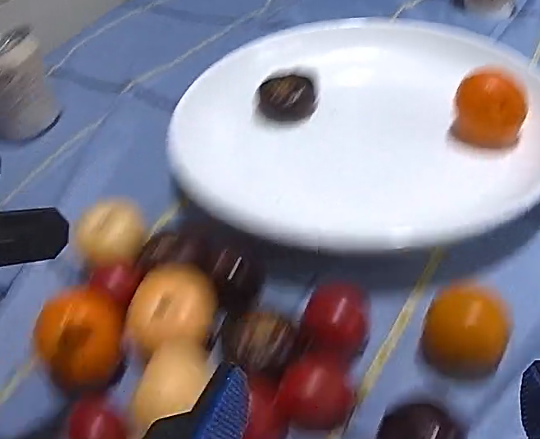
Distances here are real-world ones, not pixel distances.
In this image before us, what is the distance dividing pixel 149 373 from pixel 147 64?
36.8cm

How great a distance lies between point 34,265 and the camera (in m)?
0.29

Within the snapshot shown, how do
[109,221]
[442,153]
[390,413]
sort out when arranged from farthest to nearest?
[442,153] > [109,221] > [390,413]

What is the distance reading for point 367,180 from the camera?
29.5 cm

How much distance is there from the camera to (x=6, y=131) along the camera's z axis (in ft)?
1.36

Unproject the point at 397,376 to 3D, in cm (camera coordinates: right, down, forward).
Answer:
(5.4, 6.9, 20.8)

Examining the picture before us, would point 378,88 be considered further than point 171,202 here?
Yes

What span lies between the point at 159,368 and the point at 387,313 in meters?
0.11

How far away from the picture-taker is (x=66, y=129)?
424 millimetres

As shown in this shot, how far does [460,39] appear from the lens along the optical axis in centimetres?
36.3

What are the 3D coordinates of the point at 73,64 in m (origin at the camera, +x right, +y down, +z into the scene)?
(-0.225, -0.169, 0.515)

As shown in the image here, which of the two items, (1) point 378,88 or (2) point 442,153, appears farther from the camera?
(1) point 378,88

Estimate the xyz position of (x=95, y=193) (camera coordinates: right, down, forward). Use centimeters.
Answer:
(-12.3, -1.9, 33.8)

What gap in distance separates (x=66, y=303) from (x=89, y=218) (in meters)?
0.07

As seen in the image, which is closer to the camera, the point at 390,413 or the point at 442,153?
the point at 390,413

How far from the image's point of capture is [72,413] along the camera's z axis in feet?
0.63

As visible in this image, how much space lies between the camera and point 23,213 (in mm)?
160

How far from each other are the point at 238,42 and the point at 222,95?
5.99 inches

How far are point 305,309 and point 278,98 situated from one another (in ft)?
0.56

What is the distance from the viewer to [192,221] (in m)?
0.30

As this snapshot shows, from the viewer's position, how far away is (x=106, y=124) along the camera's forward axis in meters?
0.41

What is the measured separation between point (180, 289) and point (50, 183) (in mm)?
198

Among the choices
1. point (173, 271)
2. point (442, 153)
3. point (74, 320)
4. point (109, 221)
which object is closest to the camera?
point (74, 320)
